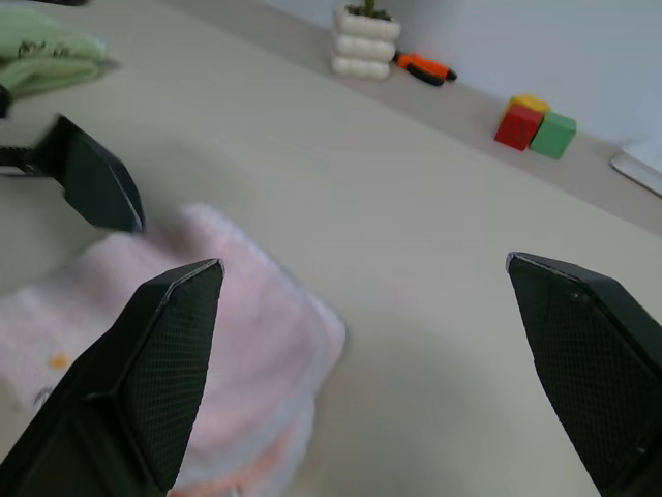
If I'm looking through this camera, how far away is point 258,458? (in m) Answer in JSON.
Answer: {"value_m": 0.188}
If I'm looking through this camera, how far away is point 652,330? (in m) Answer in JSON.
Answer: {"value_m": 0.064}
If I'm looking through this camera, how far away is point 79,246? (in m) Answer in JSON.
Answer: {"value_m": 0.261}
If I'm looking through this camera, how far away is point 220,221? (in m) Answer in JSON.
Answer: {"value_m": 0.304}
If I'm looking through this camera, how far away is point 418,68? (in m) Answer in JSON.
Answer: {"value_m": 0.617}
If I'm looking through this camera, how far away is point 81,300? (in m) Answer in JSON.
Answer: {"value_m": 0.233}
